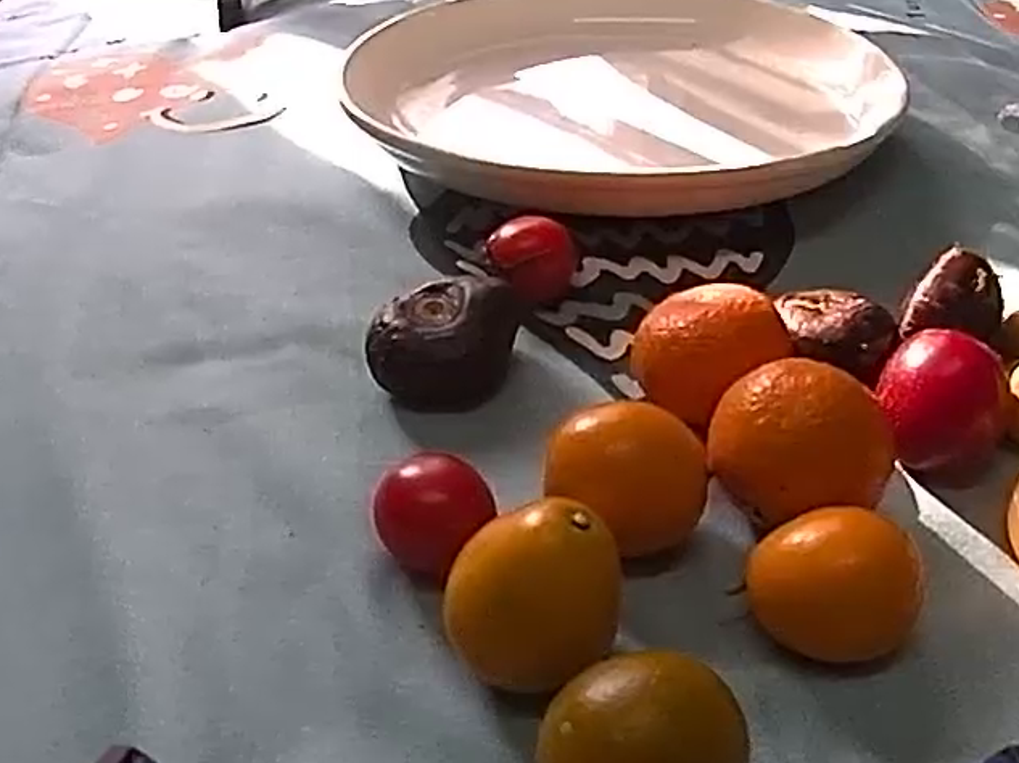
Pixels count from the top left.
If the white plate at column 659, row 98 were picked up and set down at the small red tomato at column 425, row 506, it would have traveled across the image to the left.
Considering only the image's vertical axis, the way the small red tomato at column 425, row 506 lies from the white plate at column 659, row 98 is down.
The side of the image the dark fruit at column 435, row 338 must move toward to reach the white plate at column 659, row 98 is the right.
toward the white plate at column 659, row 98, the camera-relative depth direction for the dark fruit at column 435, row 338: farther
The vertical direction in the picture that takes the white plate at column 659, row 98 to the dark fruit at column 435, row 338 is down.
